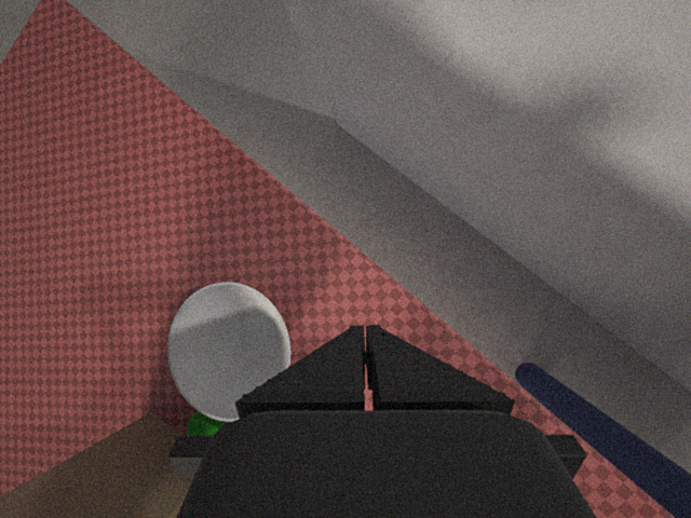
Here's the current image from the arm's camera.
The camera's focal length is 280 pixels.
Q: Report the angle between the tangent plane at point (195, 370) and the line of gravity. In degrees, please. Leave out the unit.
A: 30
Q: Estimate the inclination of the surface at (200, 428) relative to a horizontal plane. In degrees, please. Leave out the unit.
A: 1
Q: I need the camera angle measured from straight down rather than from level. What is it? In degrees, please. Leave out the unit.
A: 12
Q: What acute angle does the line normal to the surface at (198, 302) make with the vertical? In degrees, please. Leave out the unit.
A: 62
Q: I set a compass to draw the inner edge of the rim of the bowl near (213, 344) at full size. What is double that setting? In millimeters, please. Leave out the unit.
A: 108
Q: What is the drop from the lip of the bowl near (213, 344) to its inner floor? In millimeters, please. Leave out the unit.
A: 53
